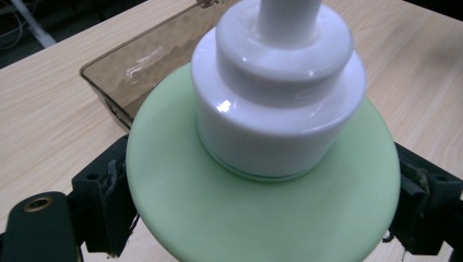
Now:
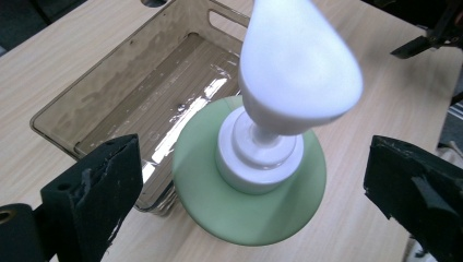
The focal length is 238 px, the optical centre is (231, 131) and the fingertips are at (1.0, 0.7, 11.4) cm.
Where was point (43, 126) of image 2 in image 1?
[90, 74]
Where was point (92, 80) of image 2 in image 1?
[143, 45]
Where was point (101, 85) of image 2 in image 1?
[149, 53]
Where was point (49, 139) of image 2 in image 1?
[92, 84]
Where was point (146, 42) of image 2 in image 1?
[198, 21]
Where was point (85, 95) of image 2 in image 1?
[134, 59]
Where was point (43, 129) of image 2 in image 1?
[89, 76]
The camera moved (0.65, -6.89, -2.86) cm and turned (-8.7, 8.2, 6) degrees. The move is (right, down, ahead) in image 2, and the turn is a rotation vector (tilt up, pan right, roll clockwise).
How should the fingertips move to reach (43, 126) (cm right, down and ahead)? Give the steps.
In image 1: (90, 74)
Lens distortion: small
Without the rotation = (90, 74) rotated by (8.7, -8.2, -6) degrees = (22, 45)
Shift in y = 45 - 126 = -81 px
Pixels from centre = 45 - 131 = -86 px
Depth = (focal length * move down - pixels from centre * move ahead) / shift = (238 * (-6.89) - (-86) * (-2.86)) / (-81) = (-1639.82 - 245.96) / (-81) = -1885.78 / (-81) = 23.3 cm
Right of the camera: about -18.7 cm
Down from the camera: about -0.5 cm
Offset = (right, down, depth) - fingertips = (-18.7, -0.5, 23.3) - (1.0, 0.7, 11.4) = (-19.7, -1.2, 11.9) cm
Between the fingers? no
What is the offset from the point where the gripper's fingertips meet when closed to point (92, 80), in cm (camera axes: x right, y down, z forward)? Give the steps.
In image 1: (143, 45)
Lens distortion: small
Without the rotation = (143, 45) rotated by (8.7, -8.2, -6) degrees = (82, 7)
Shift in y = 7 - 80 = -73 px
Pixels from centre = 7 - 131 = -124 px
Depth = (focal length * move down - pixels from centre * move ahead) / shift = (238 * (-6.89) - (-124) * (-2.86)) / (-73) = (-1639.82 - 354.64) / (-73) = -1994.46 / (-73) = 27.3 cm
Right of the camera: about -16.1 cm
Down from the camera: about -5.9 cm
Offset = (right, down, depth) - fingertips = (-16.1, -5.9, 27.3) - (1.0, 0.7, 11.4) = (-17.1, -6.6, 15.9) cm
Between the fingers? no
